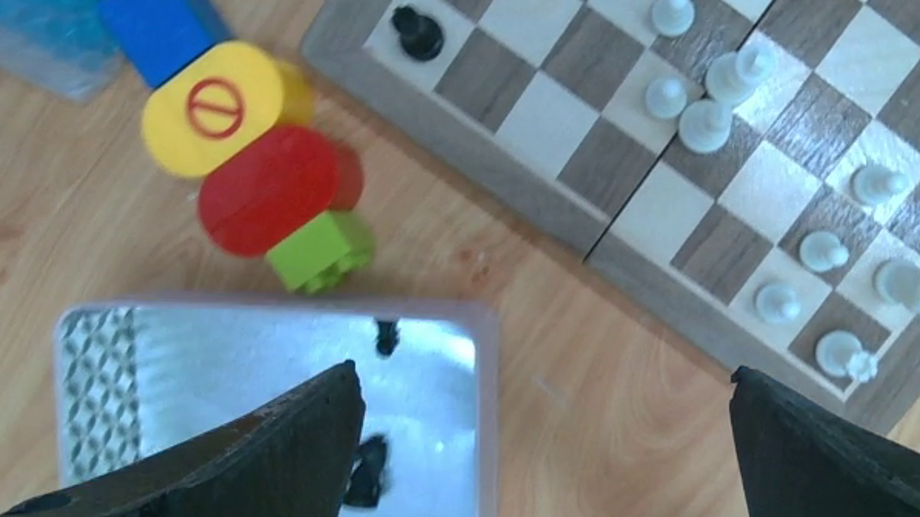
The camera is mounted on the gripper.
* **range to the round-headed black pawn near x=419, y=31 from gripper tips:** 15.6 cm.
